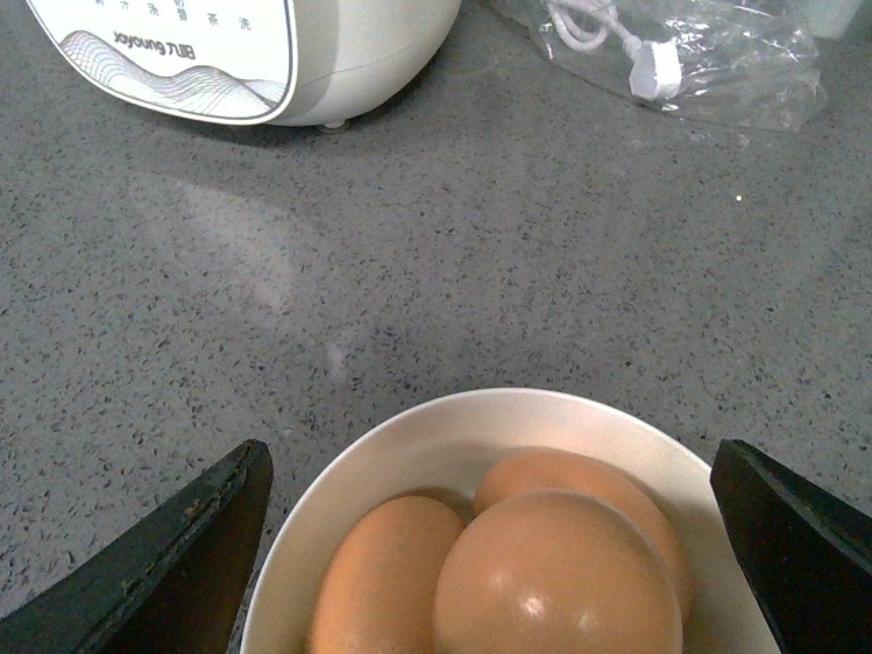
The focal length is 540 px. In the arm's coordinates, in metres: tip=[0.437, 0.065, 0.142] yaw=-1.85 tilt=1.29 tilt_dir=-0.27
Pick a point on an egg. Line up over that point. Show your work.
Egg: pixel (549, 572)
Going straight down, the gripper lands at: (472, 523)
Error right in the image ≈ 0.014 m
Error up in the image ≈ -0.014 m
Image right, in the arm's axes = (cos(yaw), sin(yaw)) = (cos(-1.85), sin(-1.85)) = (-0.276, -0.961)
Image up, in the arm's axes = (-sin(yaw), cos(yaw)) = (0.961, -0.276)
Move = error right * image right + error up * image up = 0.014 * (-0.276, -0.961) + (-0.014) * (0.961, -0.276) = (-0.017, -0.010) m
Goal = tip + move = (0.437, 0.065) + (-0.017, -0.010) = (0.420, 0.055) m
Distance to move = sqrt((-0.017)^2 + (-0.010)^2) = 0.01972 m
Lined up before the move (within 0.02 m)? 0.01972 < 0.02, so yes
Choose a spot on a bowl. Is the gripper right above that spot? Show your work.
Bowl: pixel (438, 448)
Going straight down, the gripper lands at: (472, 523)
Error right in the image ≈ -0.008 m
Error up in the image ≈ 0.022 m
Image right, in the arm's axes = (cos(yaw), sin(yaw)) = (cos(-1.85), sin(-1.85)) = (-0.276, -0.961)
Image up, in the arm's axes = (-sin(yaw), cos(yaw)) = (0.961, -0.276)
Move = error right * image right + error up * image up = -0.008 * (-0.276, -0.961) + 0.022 * (0.961, -0.276) = (0.023, 0.002) m
Goal = tip + move = (0.437, 0.065) + (0.023, 0.002) = (0.460, 0.067) m
Distance to move = sqrt(0.023^2 + 0.002^2) = 0.023 m
Lined up (within 0.02 m)? 0.023 >= 0.02, so no
